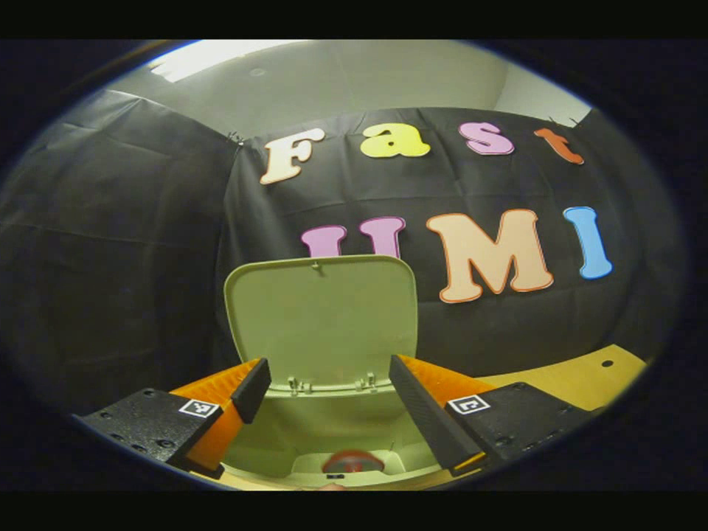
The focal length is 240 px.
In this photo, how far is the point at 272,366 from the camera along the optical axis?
0.220m

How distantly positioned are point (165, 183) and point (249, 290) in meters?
0.675

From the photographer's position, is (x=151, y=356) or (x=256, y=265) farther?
(x=151, y=356)

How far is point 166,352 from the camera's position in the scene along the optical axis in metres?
0.471

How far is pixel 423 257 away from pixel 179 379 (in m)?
0.849

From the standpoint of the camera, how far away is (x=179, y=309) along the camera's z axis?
1.829 feet

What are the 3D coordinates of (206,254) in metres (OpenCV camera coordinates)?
(-0.512, -0.047, 0.691)

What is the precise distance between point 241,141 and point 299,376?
1.208 m

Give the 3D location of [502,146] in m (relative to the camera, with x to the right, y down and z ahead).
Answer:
(0.511, -0.448, 0.562)

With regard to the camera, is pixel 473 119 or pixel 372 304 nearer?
pixel 372 304

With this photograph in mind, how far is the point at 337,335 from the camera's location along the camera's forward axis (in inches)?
8.85

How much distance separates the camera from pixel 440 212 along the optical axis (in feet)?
1.945

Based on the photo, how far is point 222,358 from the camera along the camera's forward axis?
2.296ft

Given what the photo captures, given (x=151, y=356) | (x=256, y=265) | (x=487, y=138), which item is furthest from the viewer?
(x=487, y=138)

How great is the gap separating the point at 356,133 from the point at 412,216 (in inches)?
16.92

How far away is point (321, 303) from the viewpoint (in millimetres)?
219

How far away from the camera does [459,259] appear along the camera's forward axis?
57.1cm
